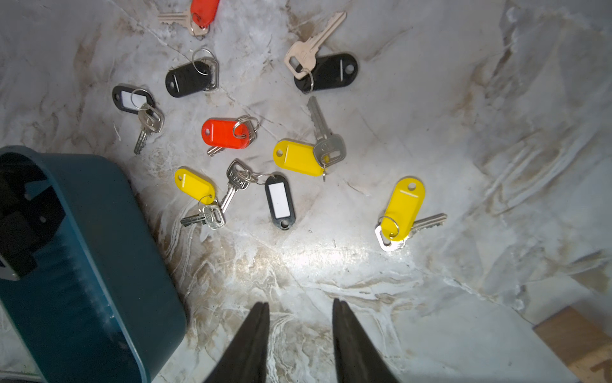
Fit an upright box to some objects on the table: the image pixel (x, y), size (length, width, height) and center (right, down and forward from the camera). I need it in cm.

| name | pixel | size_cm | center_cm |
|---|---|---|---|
| red key tag | [221, 133] | [4.8, 2.2, 1.6] | [-7.4, -4.7, 18.7] |

